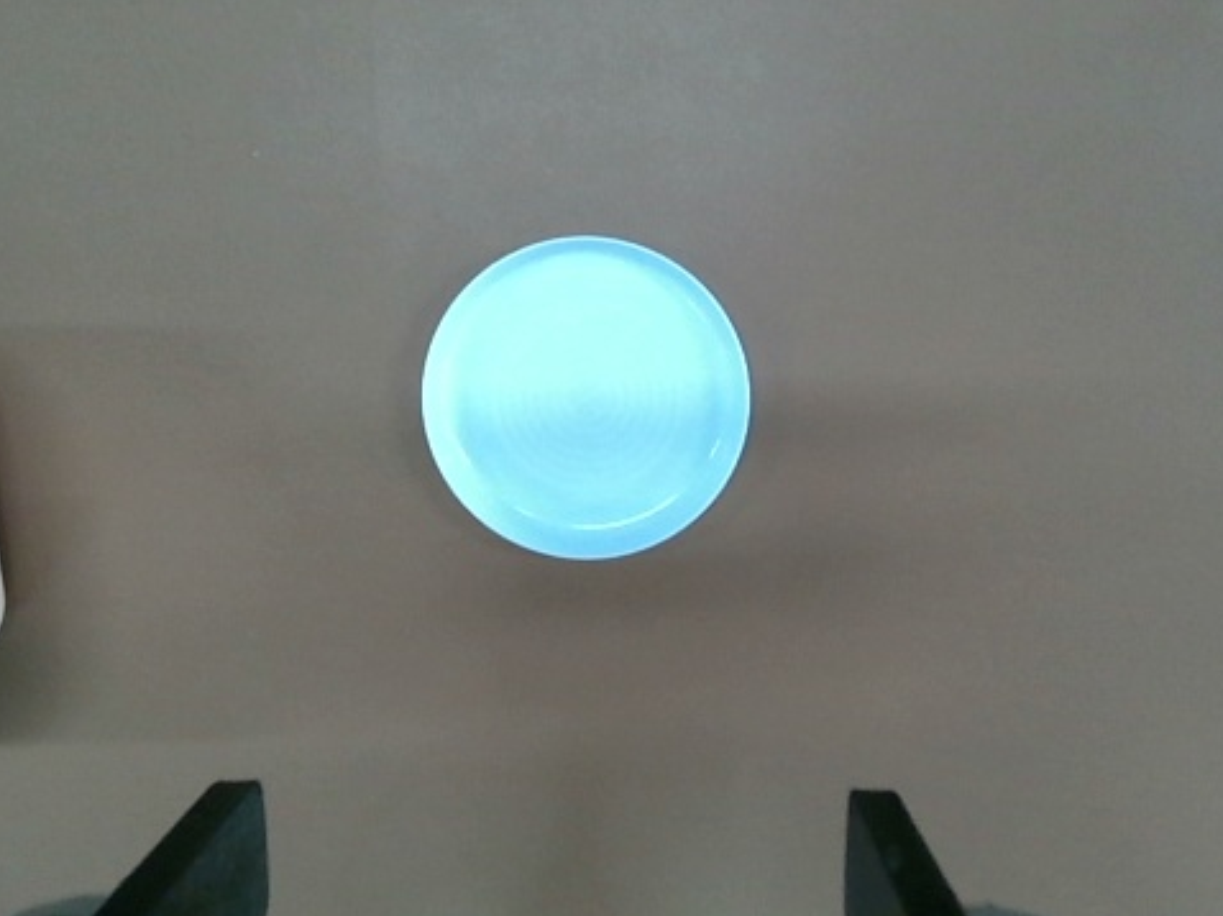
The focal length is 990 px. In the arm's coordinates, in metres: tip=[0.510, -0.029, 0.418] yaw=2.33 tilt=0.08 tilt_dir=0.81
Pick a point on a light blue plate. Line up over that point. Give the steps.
Light blue plate: pixel (589, 400)
Where the gripper would land: (601, 412)
Offset right in the image ≈ -0.006 m
Offset up in the image ≈ 0.007 m
Image right, in the arm's axes = (cos(yaw), sin(yaw)) = (cos(2.33), sin(2.33)) = (-0.688, 0.725)
Image up, in the arm's axes = (-sin(yaw), cos(yaw)) = (-0.725, -0.688)
Move = offset right × image right + offset up × image up = -0.006 × (-0.688, 0.725) + 0.007 × (-0.725, -0.688) = (-0.001, -0.009) m
Goal = tip + move = (0.510, -0.029) + (-0.001, -0.009) = (0.509, -0.038) m
Distance to move = √((-0.001)² + (-0.009)²) = 0.009 m
Lined up already (within 0.02 m)? 0.009 < 0.02, so yes
